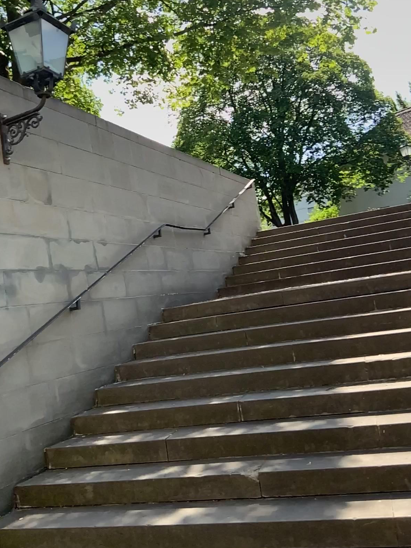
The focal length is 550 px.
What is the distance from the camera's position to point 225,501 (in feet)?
10.8

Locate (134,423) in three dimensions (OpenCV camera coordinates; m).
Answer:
(-0.53, 1.11, 4.14)

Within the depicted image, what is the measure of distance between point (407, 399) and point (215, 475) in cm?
136

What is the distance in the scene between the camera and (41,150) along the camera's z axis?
4839 mm

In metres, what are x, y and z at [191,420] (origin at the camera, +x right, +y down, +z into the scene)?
(-0.10, 1.06, 4.05)

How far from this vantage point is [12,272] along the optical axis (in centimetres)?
413

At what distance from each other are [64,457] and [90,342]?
1175 millimetres

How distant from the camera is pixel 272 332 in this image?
196 inches

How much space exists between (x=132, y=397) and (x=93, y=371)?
51 cm

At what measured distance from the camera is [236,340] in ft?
16.5

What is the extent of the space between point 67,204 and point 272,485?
296 centimetres

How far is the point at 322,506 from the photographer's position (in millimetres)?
3090

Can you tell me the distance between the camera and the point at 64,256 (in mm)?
4764

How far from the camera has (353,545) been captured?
2.86m

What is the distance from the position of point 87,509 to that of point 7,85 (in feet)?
10.6

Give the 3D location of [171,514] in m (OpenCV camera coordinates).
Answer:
(-0.20, 1.39, 3.24)

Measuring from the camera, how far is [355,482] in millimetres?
3192
